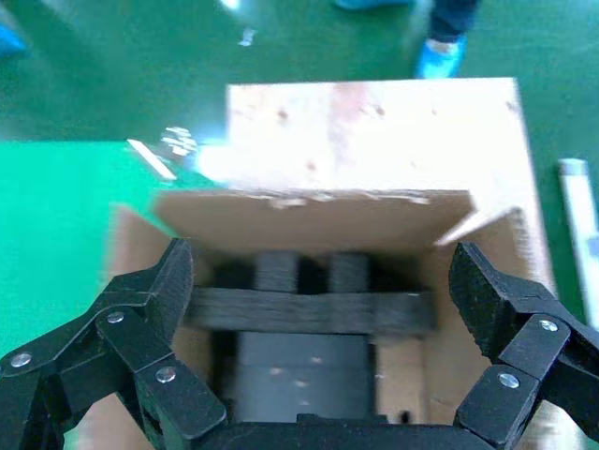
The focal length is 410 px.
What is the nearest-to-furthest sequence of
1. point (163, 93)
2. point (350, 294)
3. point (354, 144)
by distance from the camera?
point (350, 294) < point (354, 144) < point (163, 93)

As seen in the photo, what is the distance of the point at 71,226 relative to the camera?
1.652ft

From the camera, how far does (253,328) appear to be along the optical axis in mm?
422

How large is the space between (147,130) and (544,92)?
1145 mm

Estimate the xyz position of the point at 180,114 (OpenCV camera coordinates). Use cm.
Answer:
(-34.6, -31.9, 118.5)

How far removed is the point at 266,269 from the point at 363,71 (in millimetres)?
963

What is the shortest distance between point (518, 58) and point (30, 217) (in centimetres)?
127.1

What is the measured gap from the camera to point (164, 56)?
122.0 cm

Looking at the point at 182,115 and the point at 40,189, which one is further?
the point at 182,115

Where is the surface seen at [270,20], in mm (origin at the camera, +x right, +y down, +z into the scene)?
(-87, -626, 1249)

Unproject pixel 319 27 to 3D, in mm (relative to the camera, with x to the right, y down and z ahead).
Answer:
(61, -601, 1247)

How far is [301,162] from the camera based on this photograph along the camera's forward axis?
950mm

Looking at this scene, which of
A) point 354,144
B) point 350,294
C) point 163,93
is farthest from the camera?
point 163,93

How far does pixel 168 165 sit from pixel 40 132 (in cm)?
88.7

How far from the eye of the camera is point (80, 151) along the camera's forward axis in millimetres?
523

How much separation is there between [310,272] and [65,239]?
1.002ft

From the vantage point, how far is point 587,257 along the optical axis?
1071 millimetres

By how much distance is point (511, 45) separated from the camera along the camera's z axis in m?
1.185

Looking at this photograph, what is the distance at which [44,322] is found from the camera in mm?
480

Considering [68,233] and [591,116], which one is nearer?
[68,233]

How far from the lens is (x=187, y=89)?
3.940ft

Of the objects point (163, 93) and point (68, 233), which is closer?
point (68, 233)

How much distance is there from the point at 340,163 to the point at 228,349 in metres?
0.565
